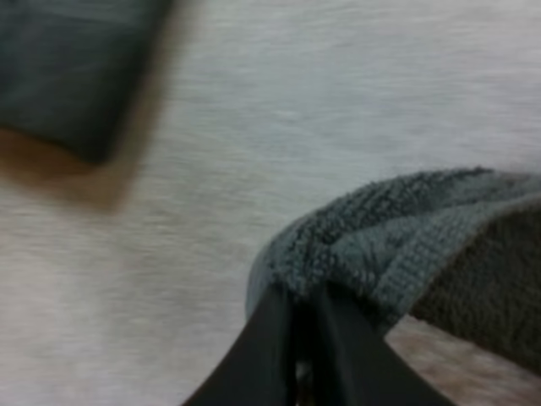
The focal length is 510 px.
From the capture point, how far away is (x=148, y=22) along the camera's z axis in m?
0.33

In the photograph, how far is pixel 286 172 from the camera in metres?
0.29

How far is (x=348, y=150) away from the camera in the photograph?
0.28 meters

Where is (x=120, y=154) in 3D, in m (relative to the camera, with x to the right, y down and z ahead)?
(-0.100, -0.036, 0.333)

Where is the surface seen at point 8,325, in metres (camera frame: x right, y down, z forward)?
(-0.172, 0.073, 0.332)

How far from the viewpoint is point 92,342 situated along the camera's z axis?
0.31 metres

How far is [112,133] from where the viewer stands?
323 millimetres

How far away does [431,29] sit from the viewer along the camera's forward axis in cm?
28.2

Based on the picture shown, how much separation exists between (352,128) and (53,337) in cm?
21.8

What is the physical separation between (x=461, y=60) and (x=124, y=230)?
0.22m

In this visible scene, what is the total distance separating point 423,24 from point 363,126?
6.5cm

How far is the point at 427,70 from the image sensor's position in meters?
0.28

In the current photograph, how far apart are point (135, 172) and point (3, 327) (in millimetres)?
131

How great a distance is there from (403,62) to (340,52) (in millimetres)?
37

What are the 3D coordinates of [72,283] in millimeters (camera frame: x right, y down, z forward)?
(-127, 45, 322)

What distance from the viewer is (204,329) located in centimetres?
28.4

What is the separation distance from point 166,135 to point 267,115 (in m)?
0.07

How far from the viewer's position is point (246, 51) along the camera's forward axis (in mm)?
320
